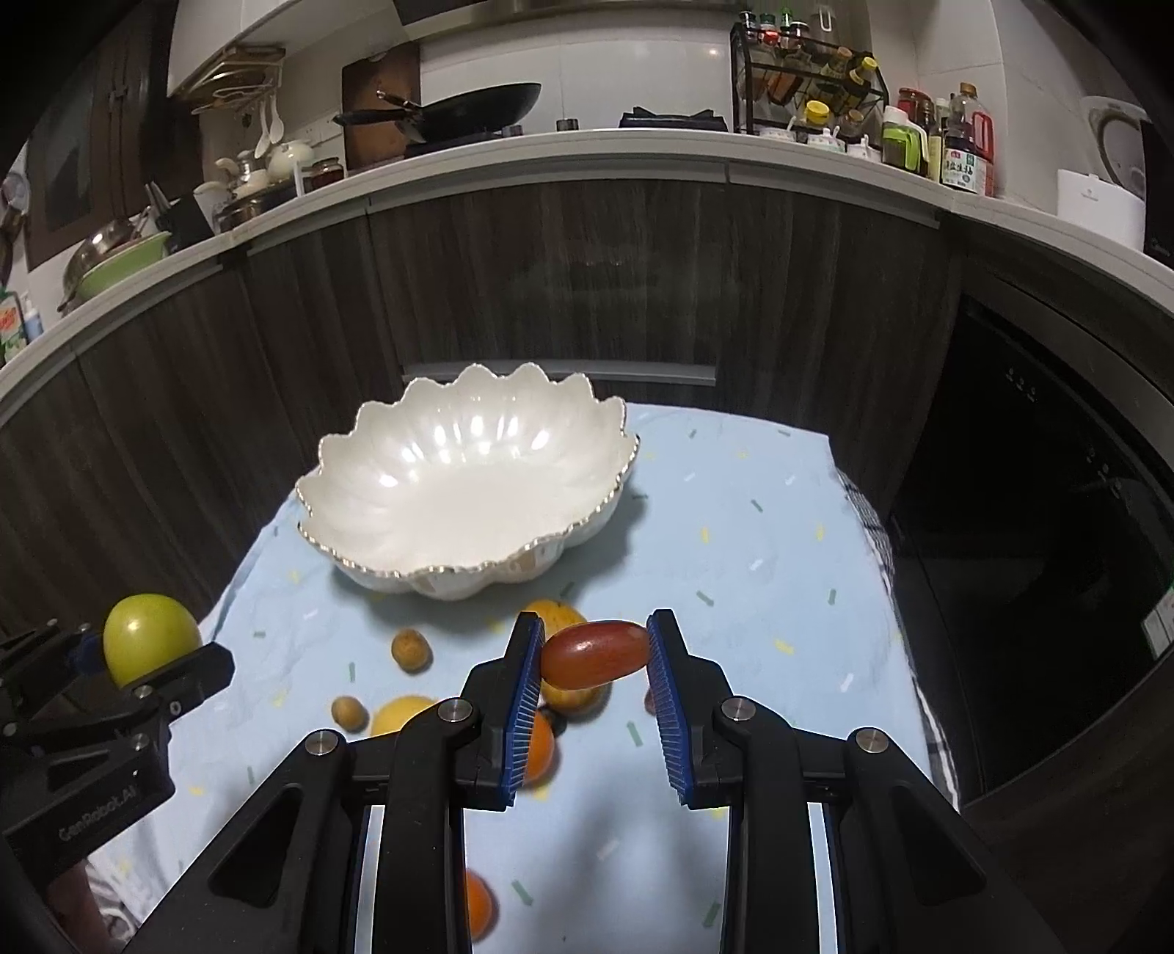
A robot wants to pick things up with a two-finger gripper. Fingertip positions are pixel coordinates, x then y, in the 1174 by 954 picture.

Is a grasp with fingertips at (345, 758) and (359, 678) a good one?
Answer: Yes

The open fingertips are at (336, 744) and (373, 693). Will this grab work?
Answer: Yes

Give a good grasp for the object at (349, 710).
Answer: [[332, 740], [371, 692]]

